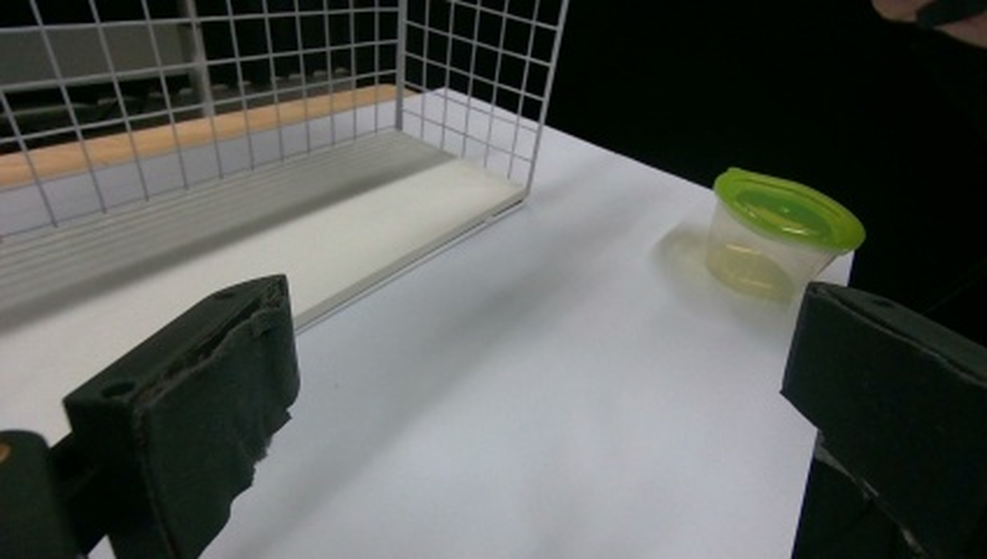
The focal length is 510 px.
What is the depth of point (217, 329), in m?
0.071
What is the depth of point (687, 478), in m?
0.239
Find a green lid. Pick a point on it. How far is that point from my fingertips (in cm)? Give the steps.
Where the fingertips would meet: at (536, 313), depth ≈ 11.4 cm
Green lid: at (776, 234), depth ≈ 33.5 cm
Ahead = object depth - fingertip depth = 33.5 - 11.4 = 22.1 cm
Right of the fingertips ≈ 17.9 cm
Down from the fingertips ≈ -3.8 cm
Total distance = sqrt(ahead^2 + right^2 + down^2) = sqrt(22.1^2 + 17.9^2 + (-3.8)^2) = 28.7 cm
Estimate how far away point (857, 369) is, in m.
0.071
